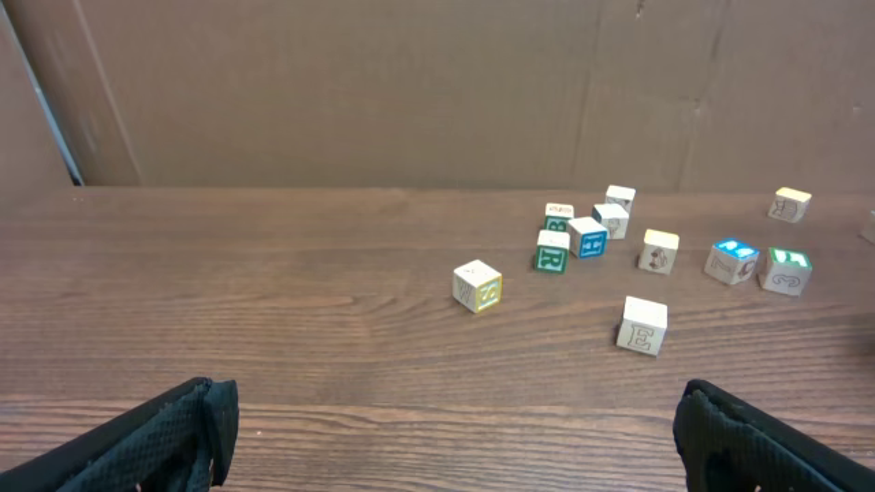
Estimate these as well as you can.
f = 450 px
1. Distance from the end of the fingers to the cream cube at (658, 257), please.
Roughly 40.0 centimeters.
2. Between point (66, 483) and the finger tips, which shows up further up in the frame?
The finger tips.
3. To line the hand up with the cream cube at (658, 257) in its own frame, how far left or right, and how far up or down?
21.4 centimeters to the right, 12.7 centimeters down.
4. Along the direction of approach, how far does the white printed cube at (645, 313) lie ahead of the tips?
Roughly 21.0 centimeters.
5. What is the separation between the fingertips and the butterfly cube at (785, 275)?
Roughly 44.1 centimeters.
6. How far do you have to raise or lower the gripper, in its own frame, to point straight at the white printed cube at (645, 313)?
12.1 centimeters down.
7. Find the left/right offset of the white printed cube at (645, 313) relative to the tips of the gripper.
15.8 centimeters to the right.
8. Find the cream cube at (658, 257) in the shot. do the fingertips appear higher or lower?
Lower.
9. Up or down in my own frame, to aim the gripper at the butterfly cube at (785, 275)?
Down.
